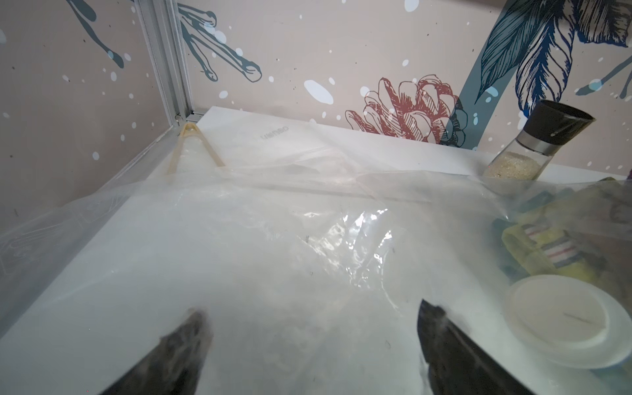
What's farther from the viewpoint: point (x=298, y=30) or point (x=316, y=298)?
point (x=298, y=30)
What distance is point (x=57, y=144) from the camera at? Measure in centimeters.
~25.2 cm
Checking: how far is point (x=316, y=298) from point (x=337, y=96)? Measure in centimeters.
~37.1 cm
